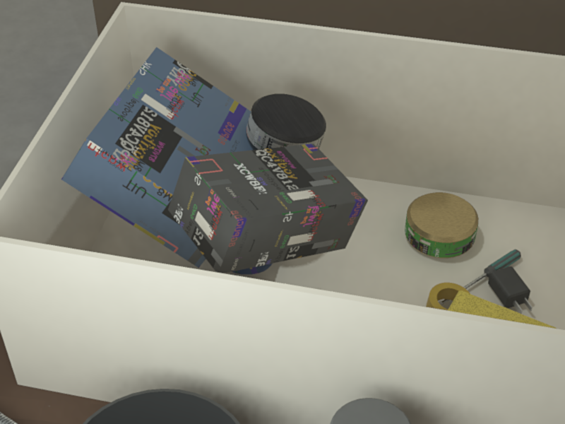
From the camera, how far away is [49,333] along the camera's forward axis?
0.93m

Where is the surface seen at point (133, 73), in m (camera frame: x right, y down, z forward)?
(-0.186, -0.173, 1.198)

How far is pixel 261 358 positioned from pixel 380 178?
0.41m

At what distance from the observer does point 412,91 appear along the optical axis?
112.5 centimetres

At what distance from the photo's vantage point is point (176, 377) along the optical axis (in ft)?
3.06

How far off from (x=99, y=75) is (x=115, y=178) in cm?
20.6

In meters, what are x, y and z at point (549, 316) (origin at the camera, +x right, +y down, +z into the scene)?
(0.297, 0.116, 1.069)

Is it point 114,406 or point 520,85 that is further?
point 520,85

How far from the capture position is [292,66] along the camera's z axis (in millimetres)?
1138

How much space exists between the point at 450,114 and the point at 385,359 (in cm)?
39.5

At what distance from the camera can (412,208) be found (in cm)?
114.4

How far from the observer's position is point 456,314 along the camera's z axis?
789mm

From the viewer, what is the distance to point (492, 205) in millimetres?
1199

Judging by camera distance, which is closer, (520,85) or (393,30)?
(520,85)

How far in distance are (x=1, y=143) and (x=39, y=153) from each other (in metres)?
1.58

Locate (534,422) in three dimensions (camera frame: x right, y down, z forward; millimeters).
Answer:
(226, 188, 858)

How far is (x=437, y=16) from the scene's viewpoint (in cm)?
135.0

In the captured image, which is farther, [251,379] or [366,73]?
[366,73]

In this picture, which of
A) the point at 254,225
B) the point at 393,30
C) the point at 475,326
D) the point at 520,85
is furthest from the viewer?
the point at 393,30

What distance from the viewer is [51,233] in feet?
3.35

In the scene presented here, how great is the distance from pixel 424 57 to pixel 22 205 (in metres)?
0.47

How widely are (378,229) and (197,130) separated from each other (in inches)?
10.94

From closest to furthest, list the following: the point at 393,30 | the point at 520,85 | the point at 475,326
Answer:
the point at 475,326 < the point at 520,85 < the point at 393,30
